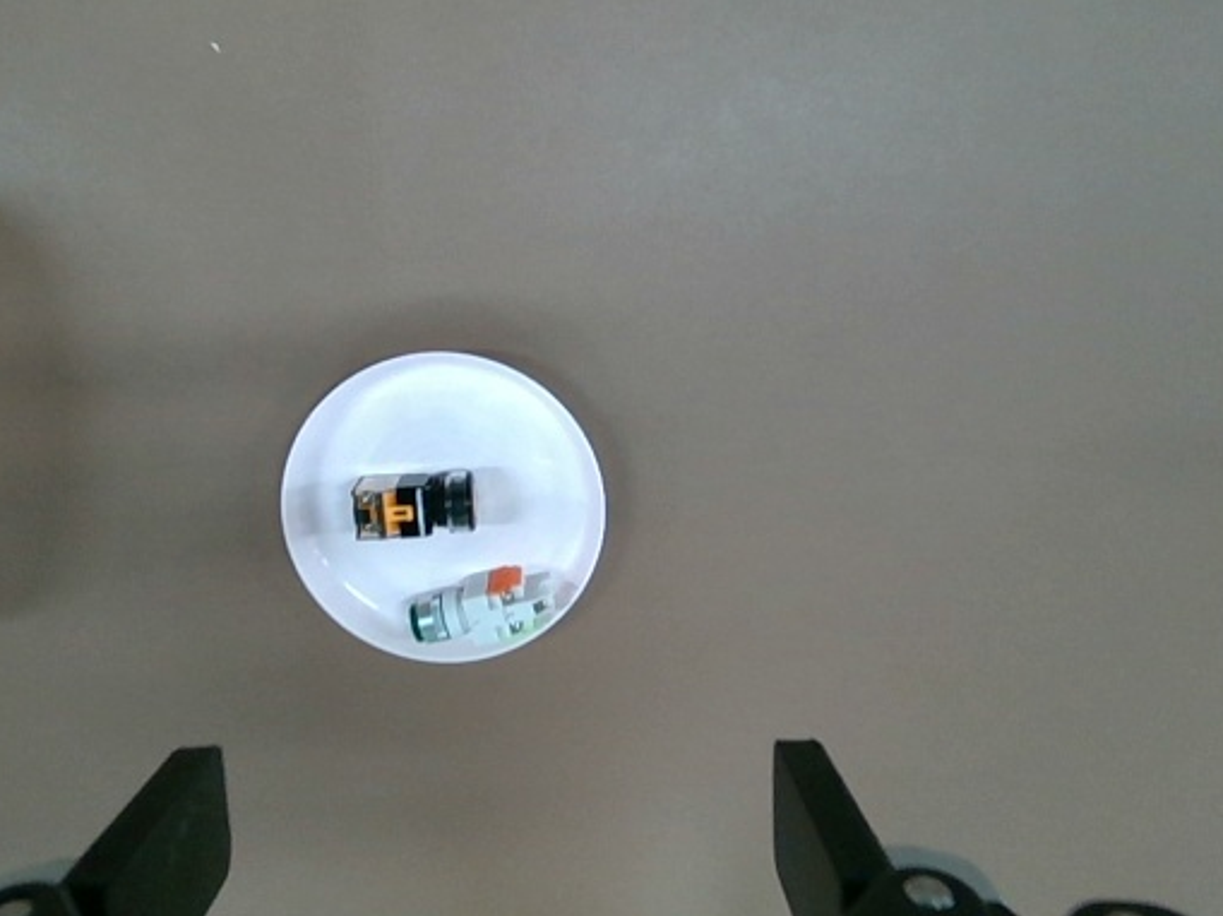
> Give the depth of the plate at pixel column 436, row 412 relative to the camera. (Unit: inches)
20.9
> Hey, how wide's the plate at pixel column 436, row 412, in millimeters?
184
